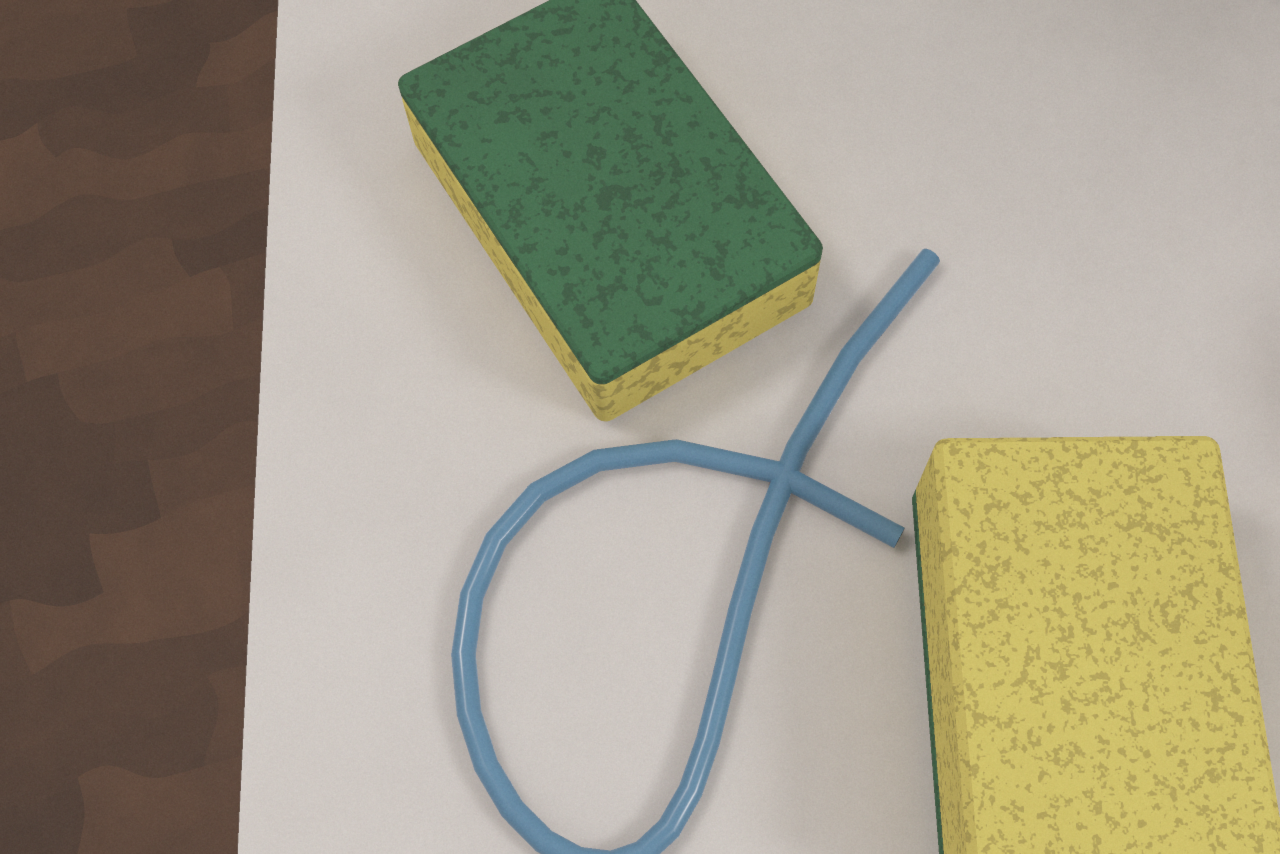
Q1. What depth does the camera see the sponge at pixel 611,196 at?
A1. ~15.9 inches

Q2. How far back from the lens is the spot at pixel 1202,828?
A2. ~13.0 inches

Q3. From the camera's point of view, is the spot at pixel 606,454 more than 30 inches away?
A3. no

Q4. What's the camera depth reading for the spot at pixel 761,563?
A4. ~15.3 inches

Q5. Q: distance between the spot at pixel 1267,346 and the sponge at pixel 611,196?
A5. ~7.4 inches

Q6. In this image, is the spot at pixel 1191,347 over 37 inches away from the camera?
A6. no

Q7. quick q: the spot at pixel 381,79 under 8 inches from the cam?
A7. no

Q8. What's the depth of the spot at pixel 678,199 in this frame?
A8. ~15.8 inches

